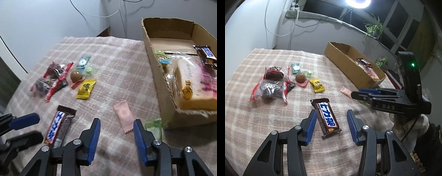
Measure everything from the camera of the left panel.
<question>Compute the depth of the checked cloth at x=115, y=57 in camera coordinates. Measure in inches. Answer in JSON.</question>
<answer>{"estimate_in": 9.6}</answer>
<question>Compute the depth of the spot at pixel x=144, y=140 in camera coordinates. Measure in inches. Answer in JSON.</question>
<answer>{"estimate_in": 3.0}</answer>
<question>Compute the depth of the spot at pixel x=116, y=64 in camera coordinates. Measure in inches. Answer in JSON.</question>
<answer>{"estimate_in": 9.0}</answer>
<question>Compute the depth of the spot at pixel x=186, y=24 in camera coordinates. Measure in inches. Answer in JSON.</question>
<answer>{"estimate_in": 8.0}</answer>
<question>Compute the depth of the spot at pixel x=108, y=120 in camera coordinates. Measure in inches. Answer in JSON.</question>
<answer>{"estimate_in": 6.2}</answer>
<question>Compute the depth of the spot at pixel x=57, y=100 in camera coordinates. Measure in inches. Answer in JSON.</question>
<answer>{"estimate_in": 8.1}</answer>
